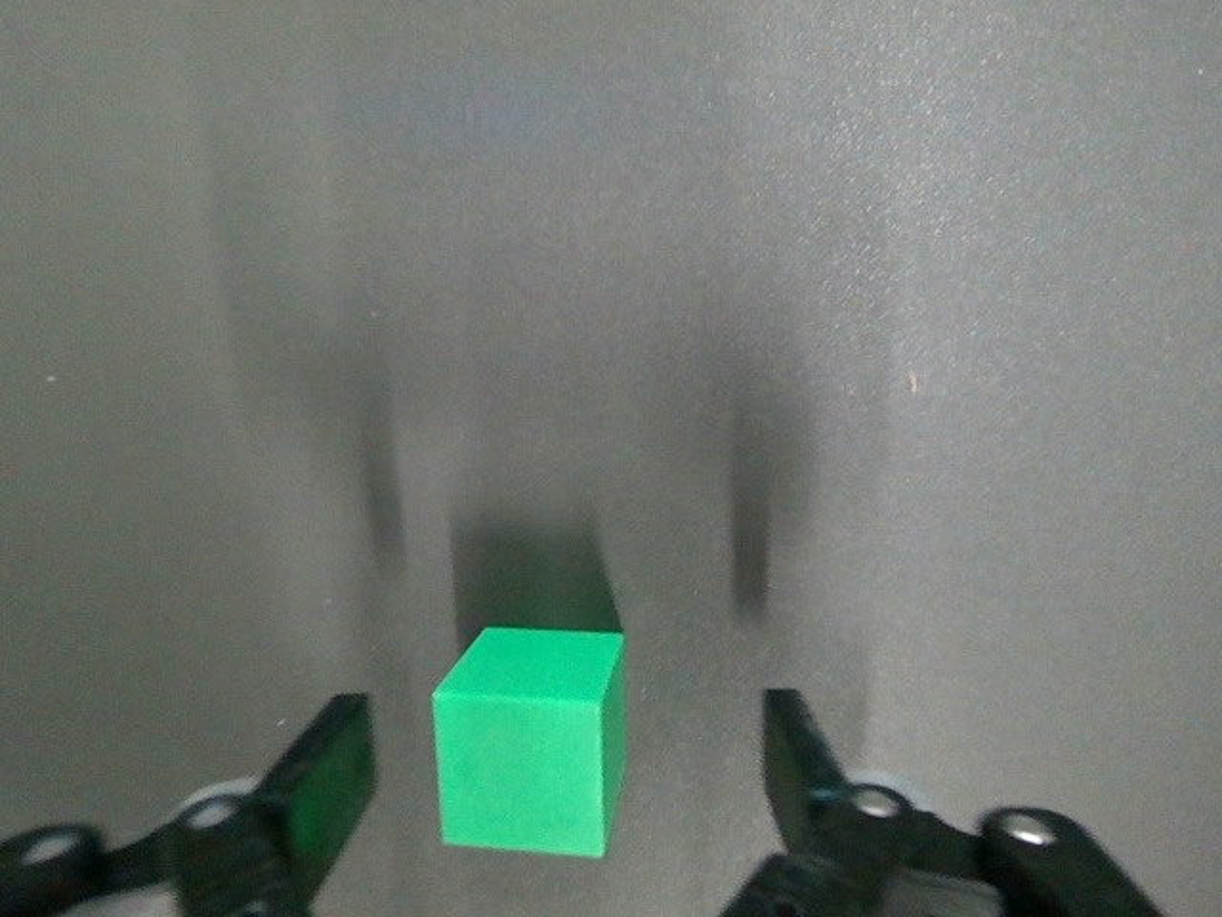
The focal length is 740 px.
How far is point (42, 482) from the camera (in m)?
0.188
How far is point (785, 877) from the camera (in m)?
0.086
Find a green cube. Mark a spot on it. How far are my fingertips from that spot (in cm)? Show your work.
Where the fingertips would meet: pixel (570, 746), depth ~ 16.4 cm
Green cube: pixel (527, 711), depth ~ 14.6 cm
Ahead = object depth - fingertip depth = 14.6 - 16.4 = -1.8 cm
Right of the fingertips ~ -0.7 cm
Down from the fingertips ~ -1.4 cm
Total distance = sqrt(ahead**2 + right**2 + down**2) = sqrt((-1.8)**2 + (-0.7)**2 + (-1.4)**2) = 2.4 cm
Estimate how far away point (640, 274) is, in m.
0.159
